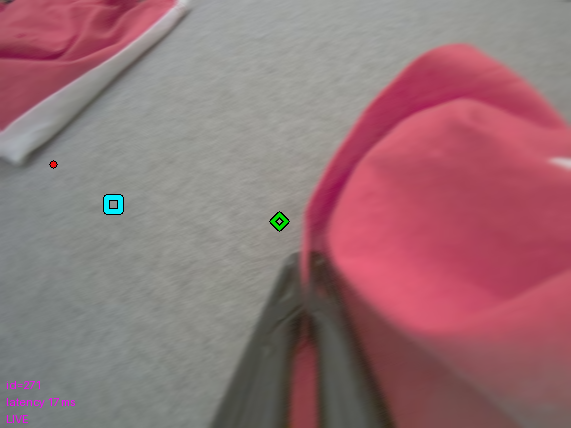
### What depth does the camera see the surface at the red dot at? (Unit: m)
Around 0.159 metres.

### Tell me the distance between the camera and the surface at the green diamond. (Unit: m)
Around 0.106 metres.

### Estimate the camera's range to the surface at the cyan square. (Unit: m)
Around 0.131 metres.

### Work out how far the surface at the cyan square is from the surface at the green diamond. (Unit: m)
Around 0.077 metres.

